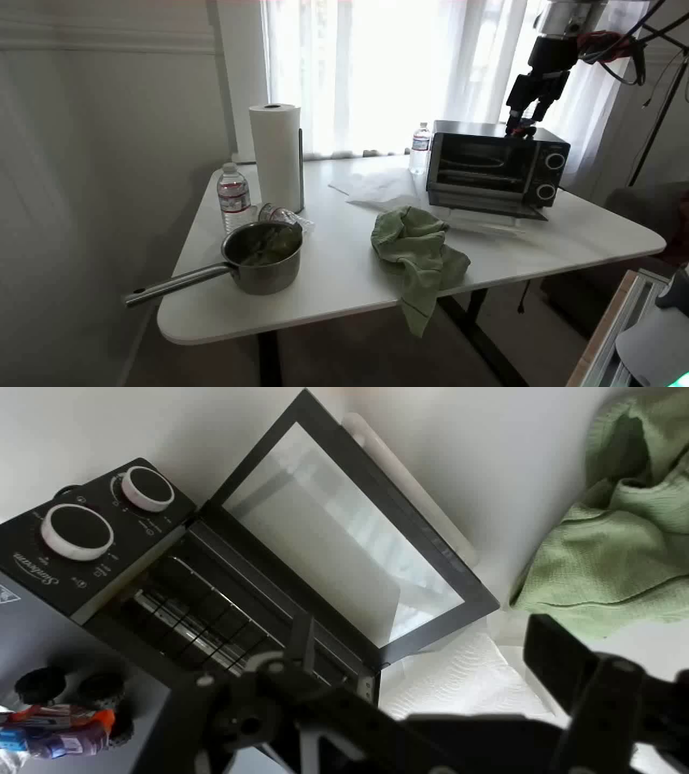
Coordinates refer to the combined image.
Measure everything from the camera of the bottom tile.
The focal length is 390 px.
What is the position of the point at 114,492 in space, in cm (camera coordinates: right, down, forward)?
(-20.5, -7.9, 34.7)

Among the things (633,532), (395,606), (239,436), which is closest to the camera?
(633,532)

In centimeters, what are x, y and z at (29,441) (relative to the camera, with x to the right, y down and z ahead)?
(-34.9, -15.6, 43.5)

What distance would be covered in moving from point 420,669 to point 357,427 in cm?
29.7

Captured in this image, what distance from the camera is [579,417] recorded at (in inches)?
15.09

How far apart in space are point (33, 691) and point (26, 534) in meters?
0.11

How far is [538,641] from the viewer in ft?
0.49

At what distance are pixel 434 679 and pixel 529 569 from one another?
0.554 ft

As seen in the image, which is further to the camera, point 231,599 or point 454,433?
point 231,599

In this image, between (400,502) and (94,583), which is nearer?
(94,583)

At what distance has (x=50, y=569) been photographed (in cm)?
27.3

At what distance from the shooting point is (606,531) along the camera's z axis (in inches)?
14.11

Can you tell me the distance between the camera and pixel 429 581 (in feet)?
1.36

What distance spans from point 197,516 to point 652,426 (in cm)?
43.8

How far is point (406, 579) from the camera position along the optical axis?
430 millimetres

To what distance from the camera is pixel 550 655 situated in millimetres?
141

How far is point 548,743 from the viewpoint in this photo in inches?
3.47
